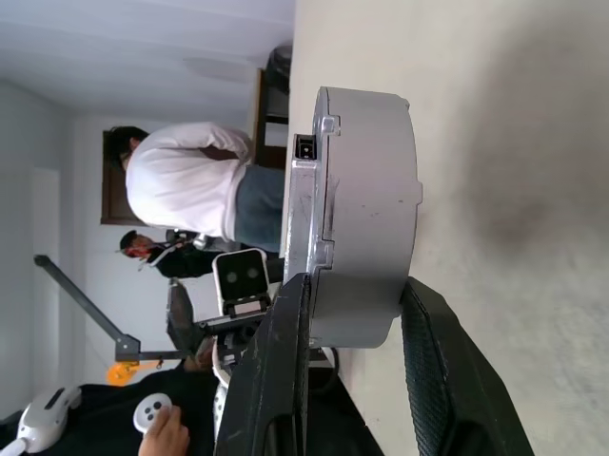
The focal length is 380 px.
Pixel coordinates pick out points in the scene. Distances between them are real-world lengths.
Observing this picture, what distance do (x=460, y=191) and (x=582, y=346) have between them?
79mm

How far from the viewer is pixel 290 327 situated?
0.246ft

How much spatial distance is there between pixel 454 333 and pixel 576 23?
11.2 centimetres

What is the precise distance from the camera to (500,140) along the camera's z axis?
0.146 metres

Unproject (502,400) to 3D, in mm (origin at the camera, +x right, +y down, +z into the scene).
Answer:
(35, 30, 64)

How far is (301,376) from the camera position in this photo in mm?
67

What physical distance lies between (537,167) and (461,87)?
63mm

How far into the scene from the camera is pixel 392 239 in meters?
0.089

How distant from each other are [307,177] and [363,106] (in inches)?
0.92

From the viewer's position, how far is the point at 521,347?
13.5 centimetres

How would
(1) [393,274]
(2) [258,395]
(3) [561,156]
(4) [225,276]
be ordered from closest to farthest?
(2) [258,395] < (1) [393,274] < (3) [561,156] < (4) [225,276]

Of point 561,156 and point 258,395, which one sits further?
point 561,156

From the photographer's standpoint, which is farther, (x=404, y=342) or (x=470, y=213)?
(x=470, y=213)

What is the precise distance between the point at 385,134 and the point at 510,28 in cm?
9.7

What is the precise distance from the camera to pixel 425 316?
3.07 inches

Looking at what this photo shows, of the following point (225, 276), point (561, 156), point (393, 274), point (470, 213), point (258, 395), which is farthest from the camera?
point (225, 276)

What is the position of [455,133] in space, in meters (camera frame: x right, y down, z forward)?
(0.073, -0.045, 0.176)

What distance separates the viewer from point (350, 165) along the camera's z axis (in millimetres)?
89

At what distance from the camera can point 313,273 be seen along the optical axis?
0.089 meters

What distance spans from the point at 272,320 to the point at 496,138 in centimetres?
12.4

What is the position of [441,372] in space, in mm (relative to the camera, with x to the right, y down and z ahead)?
(26, 27, 68)

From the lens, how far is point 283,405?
0.198 ft

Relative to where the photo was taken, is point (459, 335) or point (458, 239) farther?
point (458, 239)
